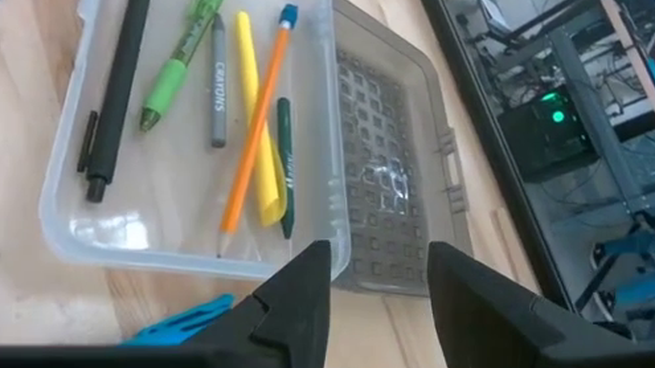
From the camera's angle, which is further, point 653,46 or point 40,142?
point 653,46

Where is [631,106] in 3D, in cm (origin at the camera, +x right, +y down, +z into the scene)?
(220.0, -56.0, 301.4)

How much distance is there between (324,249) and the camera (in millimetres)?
100

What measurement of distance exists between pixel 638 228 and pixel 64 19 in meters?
4.31

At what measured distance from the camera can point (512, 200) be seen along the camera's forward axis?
1.530ft

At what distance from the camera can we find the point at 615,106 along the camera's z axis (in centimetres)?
304.4

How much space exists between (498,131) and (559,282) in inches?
6.96

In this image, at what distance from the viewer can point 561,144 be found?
257.2 centimetres

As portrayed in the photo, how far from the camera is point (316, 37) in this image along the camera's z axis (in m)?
0.28

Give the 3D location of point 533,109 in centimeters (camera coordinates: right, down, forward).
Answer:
(130.1, -47.1, 266.0)

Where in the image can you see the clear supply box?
[179,101]

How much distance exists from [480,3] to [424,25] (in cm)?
308.6

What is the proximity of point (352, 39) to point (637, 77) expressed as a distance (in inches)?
115.20

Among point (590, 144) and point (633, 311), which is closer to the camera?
point (590, 144)

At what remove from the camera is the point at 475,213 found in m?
0.41

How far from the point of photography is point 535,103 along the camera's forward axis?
8.708ft

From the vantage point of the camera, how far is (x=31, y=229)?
16.6cm

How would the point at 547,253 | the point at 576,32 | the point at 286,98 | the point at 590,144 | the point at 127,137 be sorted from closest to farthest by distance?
the point at 127,137 < the point at 286,98 < the point at 547,253 < the point at 590,144 < the point at 576,32
